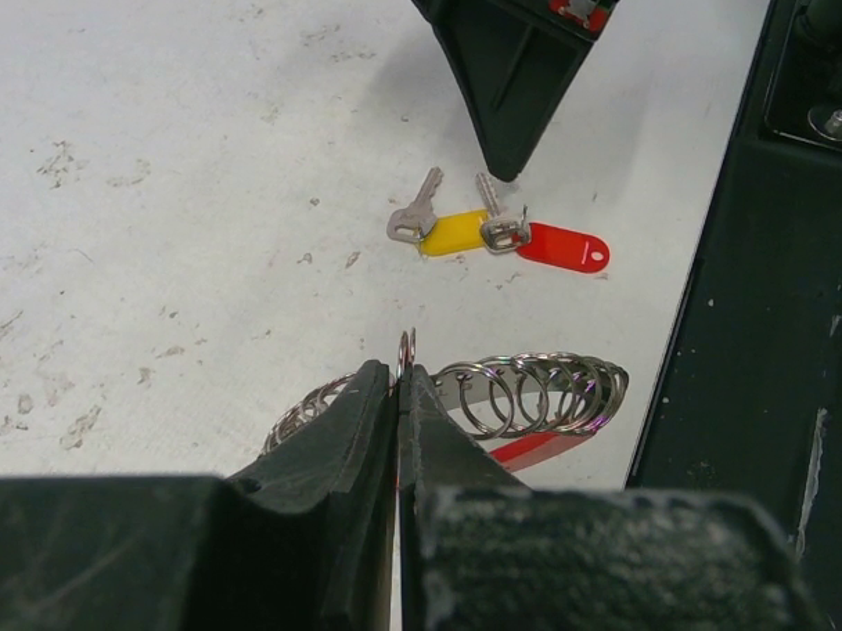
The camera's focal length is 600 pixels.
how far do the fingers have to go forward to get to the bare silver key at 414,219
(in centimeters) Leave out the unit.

15.2

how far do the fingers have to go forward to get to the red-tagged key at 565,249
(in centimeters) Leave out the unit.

13.2

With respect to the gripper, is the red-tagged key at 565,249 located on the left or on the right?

right

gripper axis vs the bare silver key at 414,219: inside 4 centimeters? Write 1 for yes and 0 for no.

0

